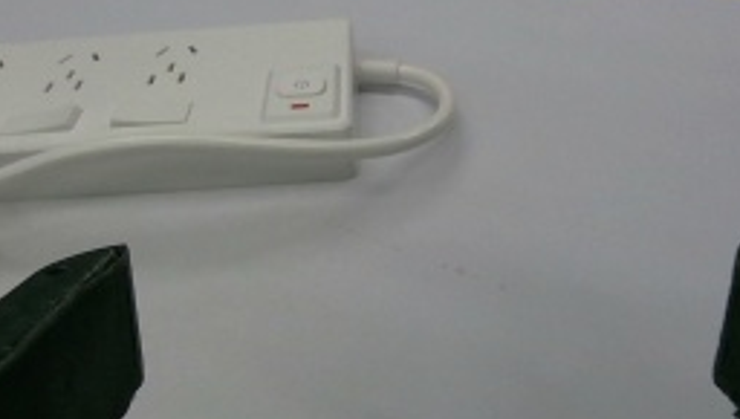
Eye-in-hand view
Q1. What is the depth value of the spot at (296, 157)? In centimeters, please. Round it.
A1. around 21 centimeters

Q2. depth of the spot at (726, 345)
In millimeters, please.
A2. around 90 millimeters

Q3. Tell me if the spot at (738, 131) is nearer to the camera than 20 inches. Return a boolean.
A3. true

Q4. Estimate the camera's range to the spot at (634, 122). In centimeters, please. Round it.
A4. around 26 centimeters

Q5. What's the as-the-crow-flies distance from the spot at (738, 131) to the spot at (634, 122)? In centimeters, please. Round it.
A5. around 4 centimeters

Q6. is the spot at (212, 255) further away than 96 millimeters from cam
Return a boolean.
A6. true

